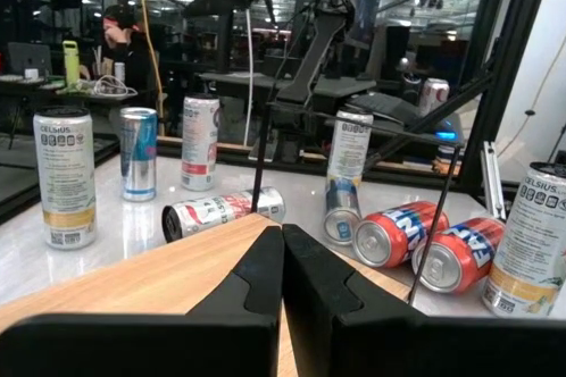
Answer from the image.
L/R of the slim can at (562,190) w.r.t. gripper - right
the slim can at (562,190) forward distance from tips along the gripper's pointing direction - 19.8 centimetres
